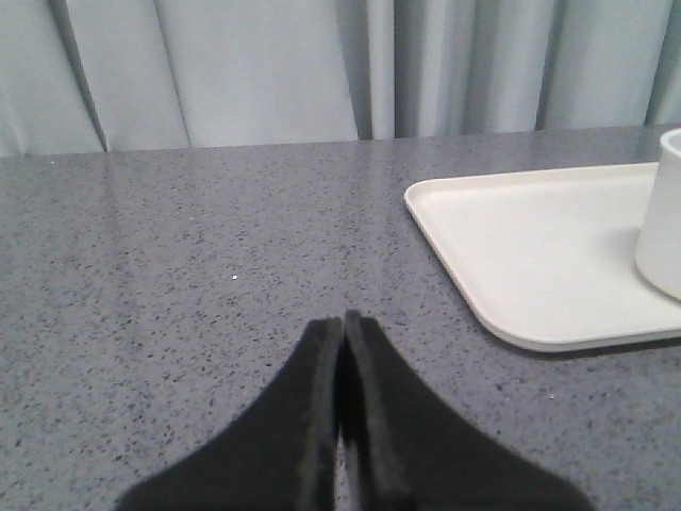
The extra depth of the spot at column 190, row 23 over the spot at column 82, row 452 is 28.7 cm.
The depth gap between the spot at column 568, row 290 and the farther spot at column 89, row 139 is 23.0 cm.
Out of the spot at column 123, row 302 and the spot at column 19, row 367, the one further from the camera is the spot at column 123, row 302.
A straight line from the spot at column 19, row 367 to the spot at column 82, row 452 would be 7.7 cm long.
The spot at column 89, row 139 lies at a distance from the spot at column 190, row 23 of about 16.4 cm.
